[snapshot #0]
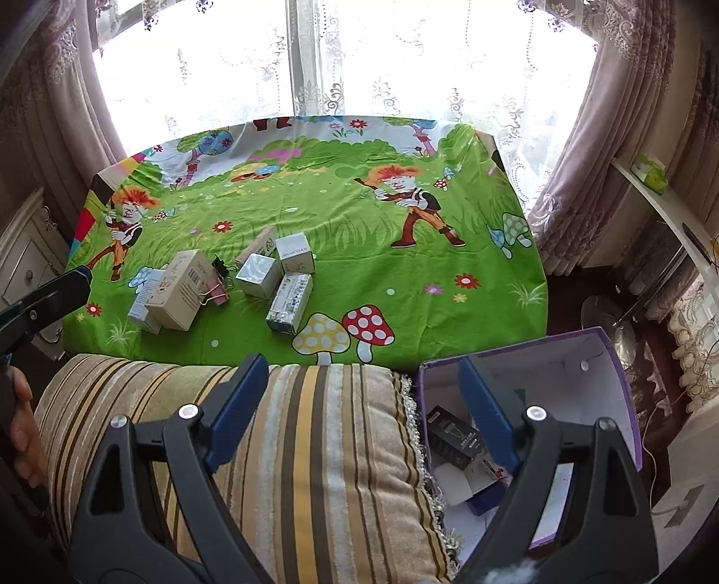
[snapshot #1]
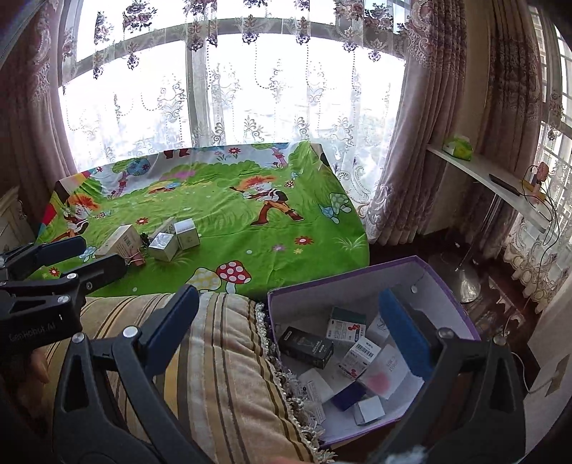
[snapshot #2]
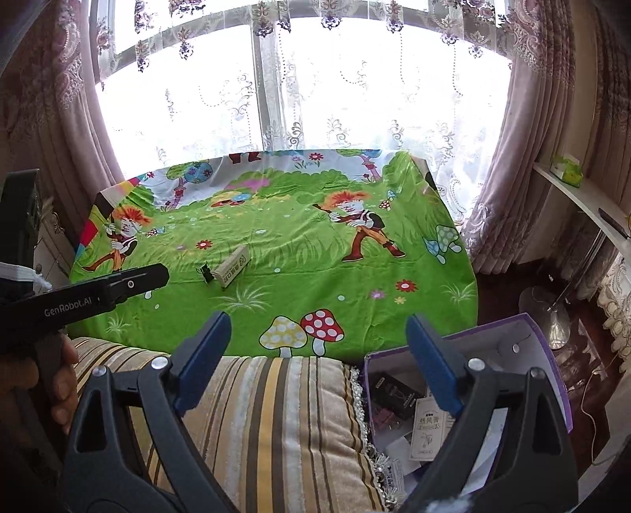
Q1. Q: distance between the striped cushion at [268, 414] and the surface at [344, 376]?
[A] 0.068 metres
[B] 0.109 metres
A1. B

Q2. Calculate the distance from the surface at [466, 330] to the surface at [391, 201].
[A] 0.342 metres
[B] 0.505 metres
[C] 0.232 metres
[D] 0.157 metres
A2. A

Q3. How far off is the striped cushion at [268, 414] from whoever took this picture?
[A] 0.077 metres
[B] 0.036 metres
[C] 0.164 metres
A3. C

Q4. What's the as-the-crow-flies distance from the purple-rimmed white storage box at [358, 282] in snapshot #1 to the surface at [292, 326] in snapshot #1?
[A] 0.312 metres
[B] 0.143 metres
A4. B

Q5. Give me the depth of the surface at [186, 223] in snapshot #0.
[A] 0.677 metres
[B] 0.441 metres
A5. B

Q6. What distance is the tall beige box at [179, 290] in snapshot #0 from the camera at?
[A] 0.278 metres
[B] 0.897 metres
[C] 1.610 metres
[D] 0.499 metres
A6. A

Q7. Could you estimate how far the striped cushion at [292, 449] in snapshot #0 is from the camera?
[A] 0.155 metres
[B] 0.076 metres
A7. A

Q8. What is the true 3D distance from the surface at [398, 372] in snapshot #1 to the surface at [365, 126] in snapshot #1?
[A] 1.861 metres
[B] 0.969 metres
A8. B

